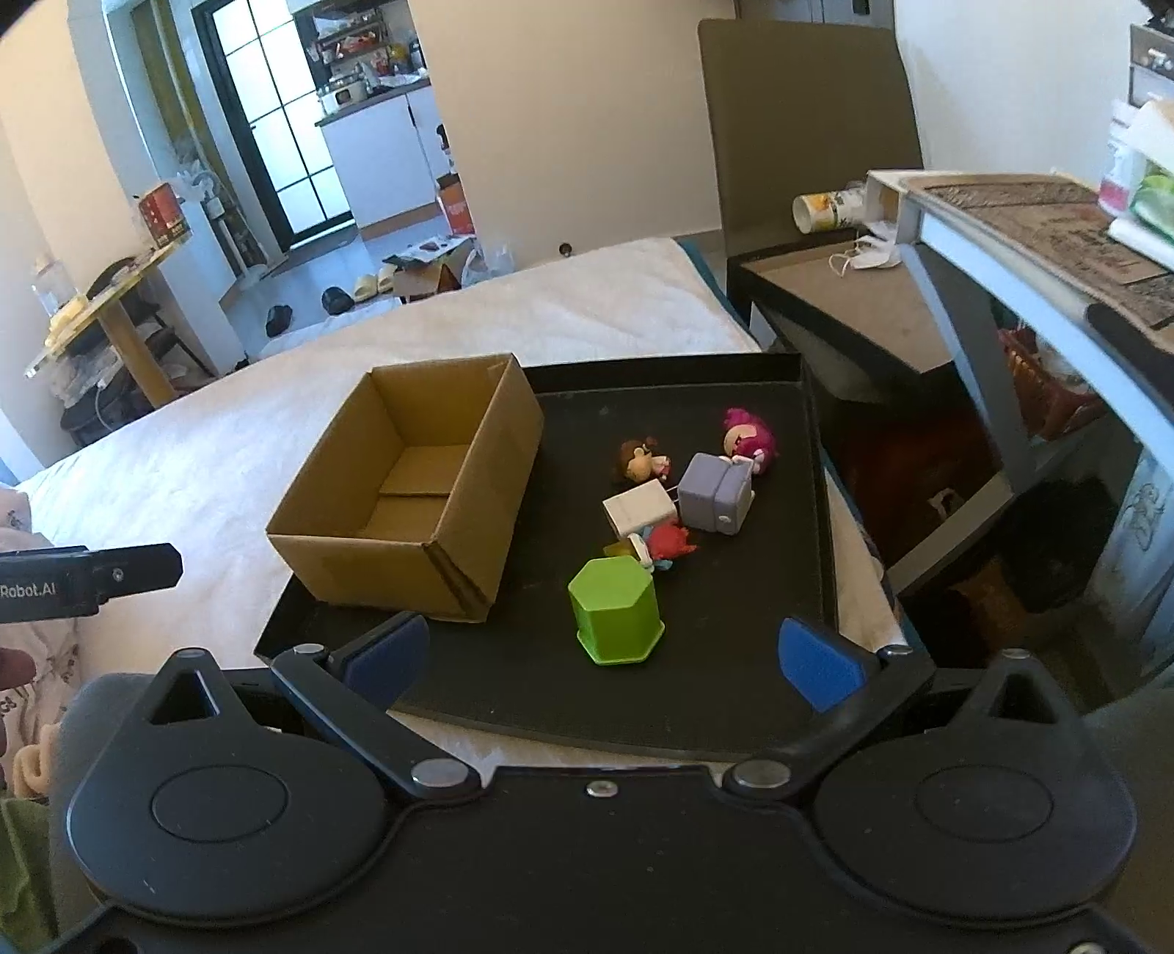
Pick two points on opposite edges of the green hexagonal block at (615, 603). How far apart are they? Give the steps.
Physical span: about 6.9 cm
Opposite edges: (606, 557), (627, 664)
Apparent span = sqrt((627 - 606)^2 + (664 - 557)^2) = 109 px
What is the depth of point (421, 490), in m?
0.473
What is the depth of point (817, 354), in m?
0.549
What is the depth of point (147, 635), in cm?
42.3
